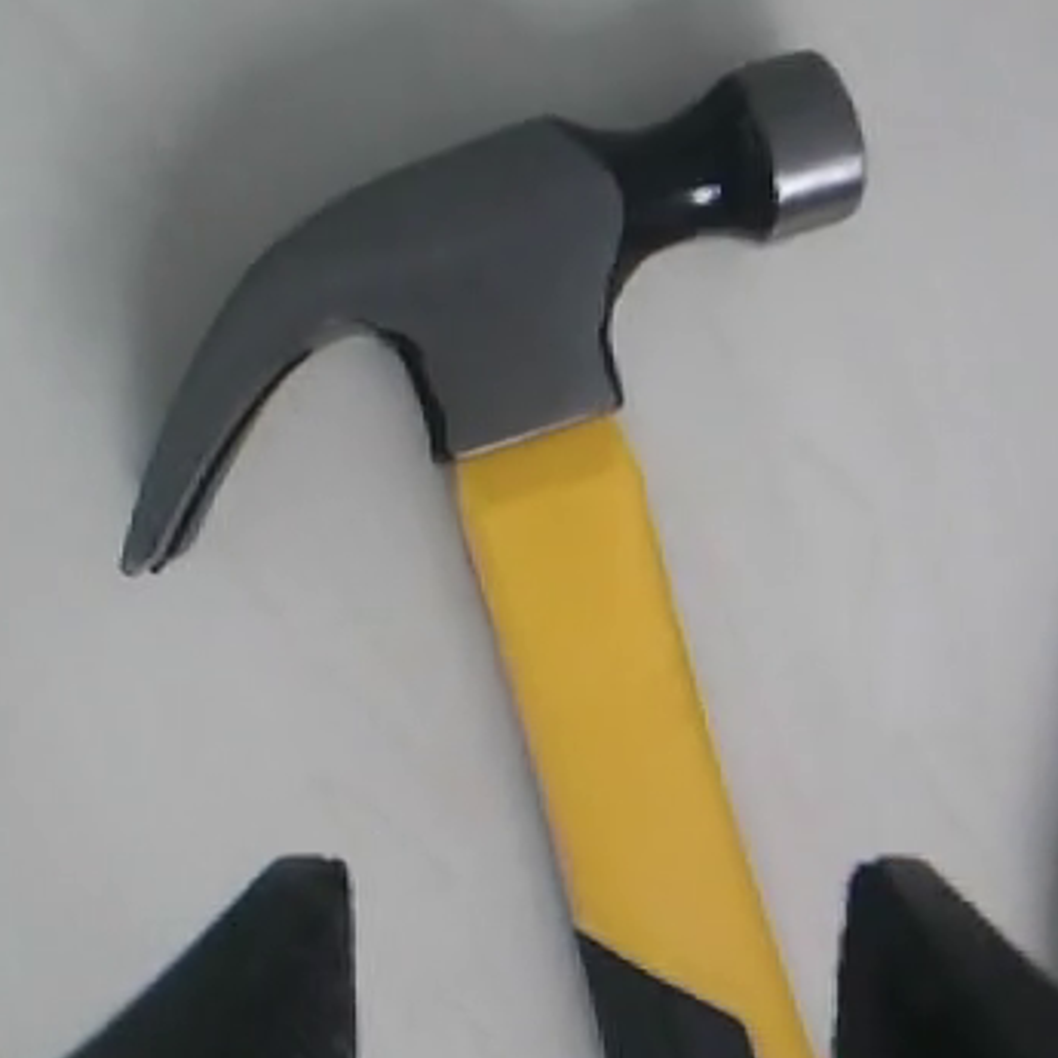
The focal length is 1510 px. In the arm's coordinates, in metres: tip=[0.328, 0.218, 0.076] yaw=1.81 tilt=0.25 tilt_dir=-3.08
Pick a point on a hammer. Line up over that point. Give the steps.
Hammer: at (599, 703)
Where the gripper would land: (552, 724)
Error right in the image ≈ 0.006 m
Error up in the image ≈ 0.003 m
Image right, in the arm's axes = (cos(yaw), sin(yaw)) = (cos(1.81), sin(1.81)) = (-0.237, 0.972)
Image up, in the arm's axes = (-sin(yaw), cos(yaw)) = (-0.972, -0.237)
Move = error right × image right + error up × image up = 0.006 × (-0.237, 0.972) + 0.003 × (-0.972, -0.237) = (-0.004, 0.005) m
Target = tip + move = (0.328, 0.218) + (-0.004, 0.005) = (0.324, 0.223) m
Distance to move = √((-0.004)² + 0.005²) = 0.006 m
Lined up already (within 0.02 m)? 0.006 < 0.02, so yes
